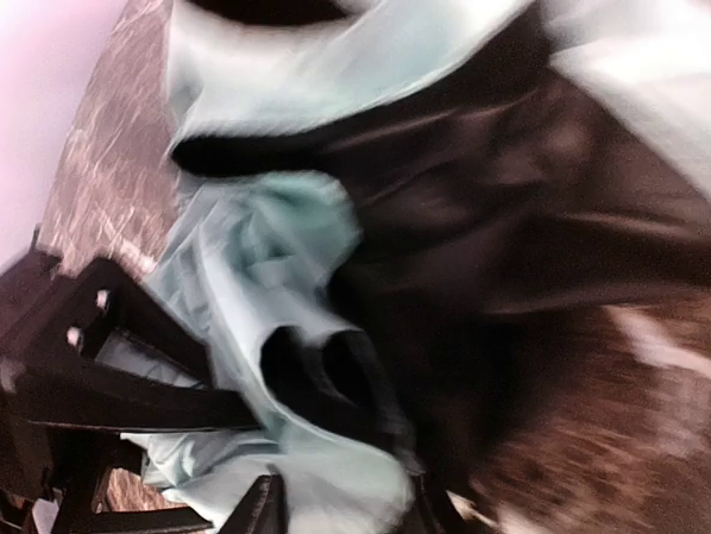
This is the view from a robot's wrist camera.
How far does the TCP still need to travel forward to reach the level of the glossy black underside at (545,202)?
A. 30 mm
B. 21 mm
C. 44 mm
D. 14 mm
C

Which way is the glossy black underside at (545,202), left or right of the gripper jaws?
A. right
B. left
A

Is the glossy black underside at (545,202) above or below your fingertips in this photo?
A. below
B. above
B

